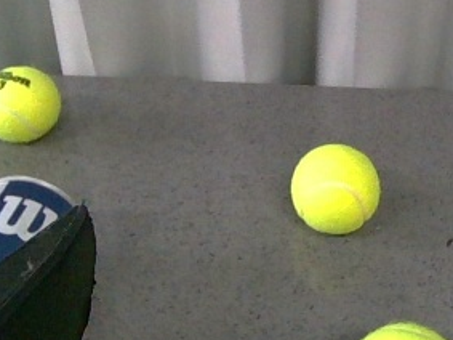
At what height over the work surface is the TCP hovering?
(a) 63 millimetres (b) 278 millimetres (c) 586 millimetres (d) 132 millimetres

(b)

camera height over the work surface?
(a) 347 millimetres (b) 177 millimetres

(a)

